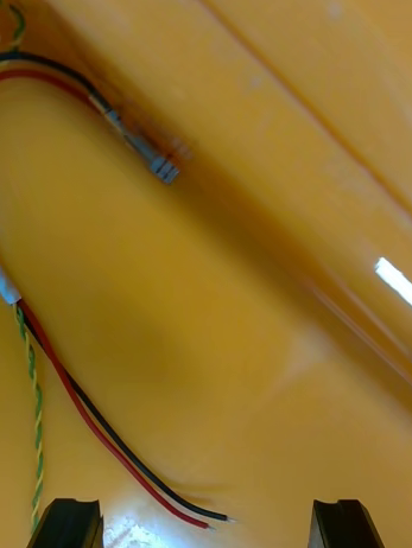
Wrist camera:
From the viewpoint of this shot, is the surface at column 287, row 205 under 80 millimeters away?
[A] No
[B] Yes
A
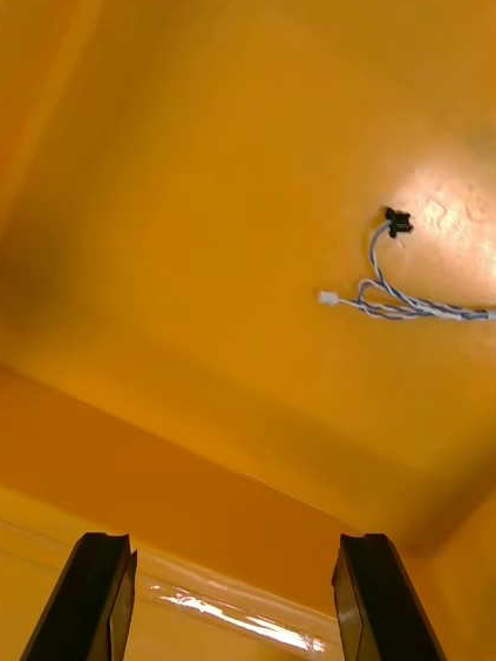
From the viewpoint of this shot, is the surface at column 391, row 178 under 500 millimeters away?
[A] No
[B] Yes
B
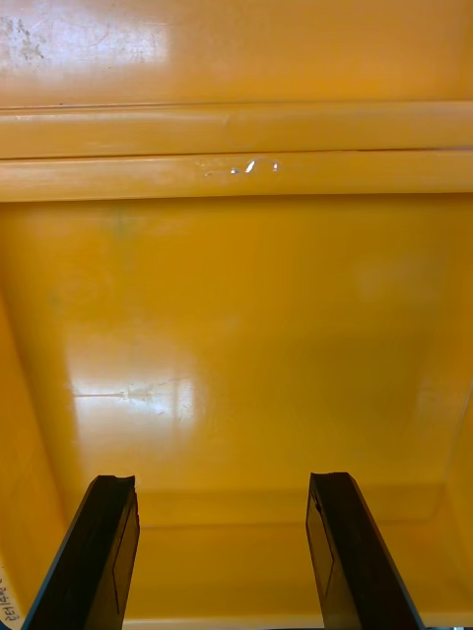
From the viewpoint of this shot, is the bare yellow bin at column 237, row 316 under 400 millimeters away?
[A] No
[B] Yes
B
